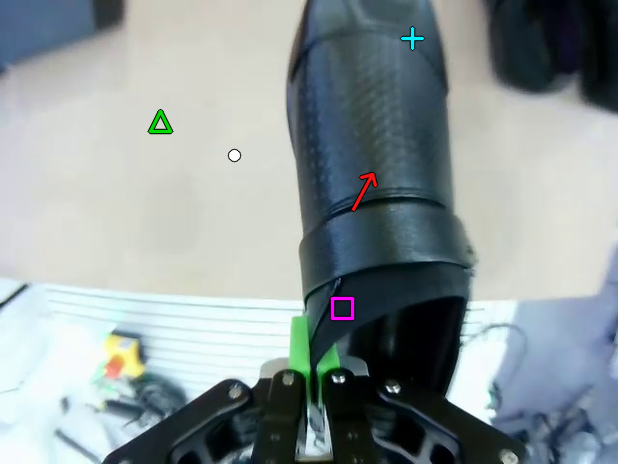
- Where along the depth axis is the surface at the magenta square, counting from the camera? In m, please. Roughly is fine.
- 0.11 meters
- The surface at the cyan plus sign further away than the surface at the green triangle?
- No
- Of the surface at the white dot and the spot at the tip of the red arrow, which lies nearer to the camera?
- The spot at the tip of the red arrow
